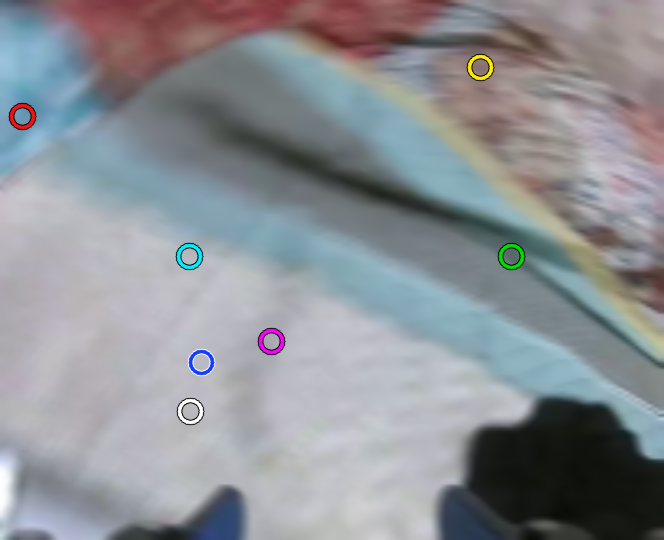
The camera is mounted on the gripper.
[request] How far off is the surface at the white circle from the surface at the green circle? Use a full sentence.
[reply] Measured point to point, the surface at the green circle and the surface at the white circle are 17.0 inches apart.
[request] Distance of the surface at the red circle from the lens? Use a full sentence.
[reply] The estimated depth of the surface at the red circle from the camera is 19.1 inches.
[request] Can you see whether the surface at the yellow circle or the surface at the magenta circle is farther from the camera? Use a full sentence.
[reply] In terms of distance to the camera, between the surface at the yellow circle and the surface at the magenta circle the larger belongs to the surface at the yellow circle.
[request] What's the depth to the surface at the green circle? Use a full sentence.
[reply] The surface at the green circle has a depth from the camera of 24.8 inches.
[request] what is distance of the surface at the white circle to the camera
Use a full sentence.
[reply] The distance from the camera to the surface at the white circle is 13.1 inches.
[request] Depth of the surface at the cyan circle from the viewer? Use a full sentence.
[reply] From the viewpoint of this photo, the surface at the cyan circle is 18.1 inches away.
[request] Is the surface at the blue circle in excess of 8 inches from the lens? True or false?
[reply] True.
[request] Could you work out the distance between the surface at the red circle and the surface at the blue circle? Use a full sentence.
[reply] Measured in 3D, the distance from the surface at the red circle to the surface at the blue circle is 13.2 inches.
